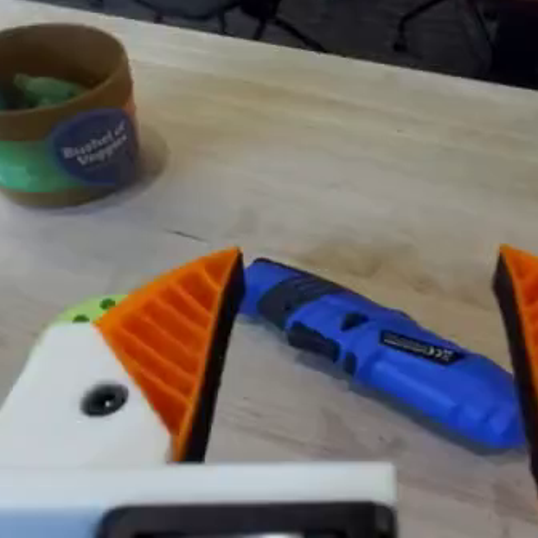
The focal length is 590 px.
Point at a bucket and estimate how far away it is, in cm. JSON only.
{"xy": [55, 152], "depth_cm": 49.1}
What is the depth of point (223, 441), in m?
0.421
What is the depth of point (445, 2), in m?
2.507
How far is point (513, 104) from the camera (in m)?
0.655
